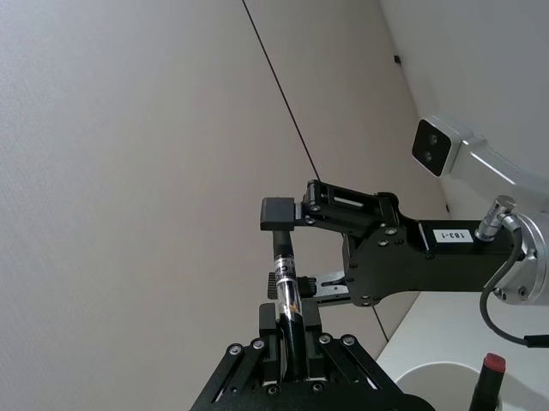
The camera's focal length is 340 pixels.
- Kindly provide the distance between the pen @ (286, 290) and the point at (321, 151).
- about 402 millimeters
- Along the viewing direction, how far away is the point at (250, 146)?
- about 447 millimeters
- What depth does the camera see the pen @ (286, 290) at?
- about 161 millimeters
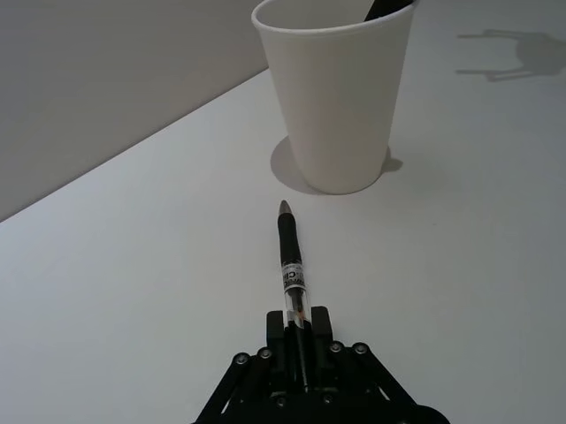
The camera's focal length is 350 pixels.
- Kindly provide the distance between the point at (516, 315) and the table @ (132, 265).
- about 232 millimeters
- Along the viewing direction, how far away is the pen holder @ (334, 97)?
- about 189 millimeters
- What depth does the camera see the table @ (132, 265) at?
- about 236 millimeters
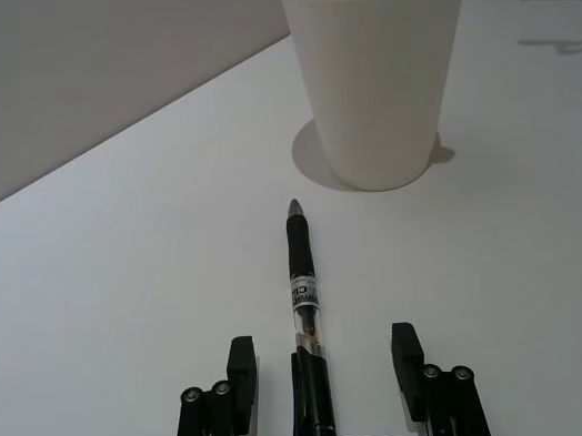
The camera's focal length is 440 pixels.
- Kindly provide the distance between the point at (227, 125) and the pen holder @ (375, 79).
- about 156 millimeters
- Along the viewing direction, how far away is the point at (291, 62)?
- about 374 millimeters
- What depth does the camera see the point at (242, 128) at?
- about 322 millimeters
